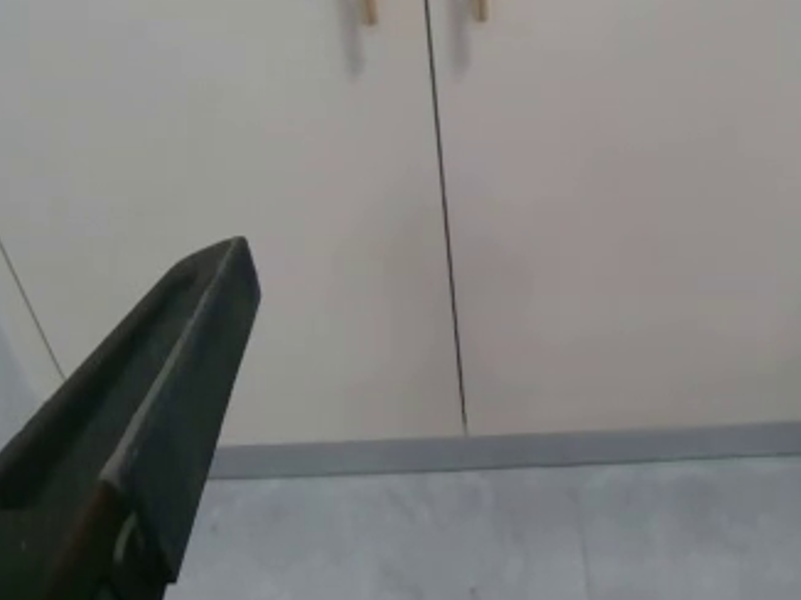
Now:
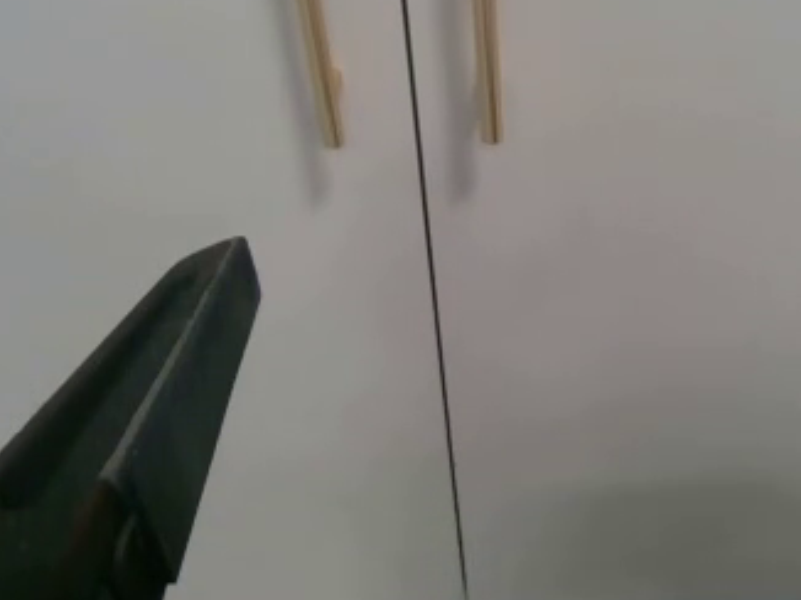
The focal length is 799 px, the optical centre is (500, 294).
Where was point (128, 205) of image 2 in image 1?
[218, 77]
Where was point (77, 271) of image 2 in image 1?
[176, 131]
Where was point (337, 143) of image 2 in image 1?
[371, 22]
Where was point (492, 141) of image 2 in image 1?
[481, 19]
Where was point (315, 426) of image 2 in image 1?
[349, 264]
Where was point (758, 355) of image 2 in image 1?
[684, 200]
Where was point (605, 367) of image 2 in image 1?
[569, 211]
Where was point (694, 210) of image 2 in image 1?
[629, 79]
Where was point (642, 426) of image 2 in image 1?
[600, 263]
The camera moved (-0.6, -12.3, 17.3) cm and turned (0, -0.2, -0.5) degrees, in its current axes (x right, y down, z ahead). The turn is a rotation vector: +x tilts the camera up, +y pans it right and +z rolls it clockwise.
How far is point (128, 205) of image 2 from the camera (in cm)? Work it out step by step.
Same point in image 1: (218, 77)
Lens distortion: small
Without the rotation = (218, 77) rotated by (0, 0.2, 0.5) degrees = (223, 75)
Shift in y = 75 - 205 = -130 px
Pixels from centre = 75 - 294 = -219 px
Depth = (focal length * move down - pixels from centre * move ahead) / shift = (799 * (-12.3) - (-219) * 17.3) / (-130) = (-9827.7 - (-3788.7)) / (-130) = -6039 / (-130) = 46.5 cm
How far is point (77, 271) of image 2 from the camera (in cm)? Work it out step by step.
Same point in image 1: (176, 131)
Lens distortion: small
Without the rotation = (176, 131) rotated by (0, 0.2, 0.5) degrees = (181, 128)
Shift in y = 128 - 271 = -143 px
Pixels from centre = 128 - 294 = -166 px
Depth = (focal length * move down - pixels from centre * move ahead) / shift = (799 * (-12.3) - (-166) * 17.3) / (-143) = (-9827.7 - (-2871.8)) / (-143) = -6955.9 / (-143) = 48.6 cm
